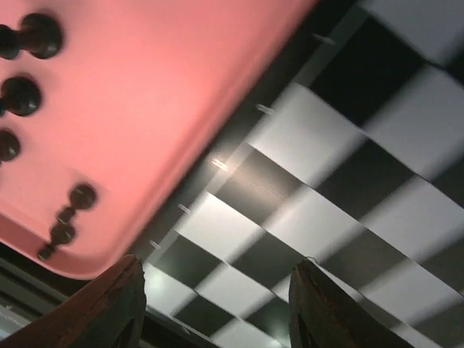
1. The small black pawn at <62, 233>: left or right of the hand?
Left, I think.
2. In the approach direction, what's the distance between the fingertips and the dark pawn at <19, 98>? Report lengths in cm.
Roughly 7.2 cm ahead of the tips.
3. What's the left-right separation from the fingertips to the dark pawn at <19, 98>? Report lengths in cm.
Just about 9.5 cm left.
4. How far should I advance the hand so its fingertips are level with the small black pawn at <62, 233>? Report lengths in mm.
Looks like 80 mm.
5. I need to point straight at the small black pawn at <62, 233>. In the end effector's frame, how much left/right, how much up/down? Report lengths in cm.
Go 9.7 cm left and 4.8 cm down.
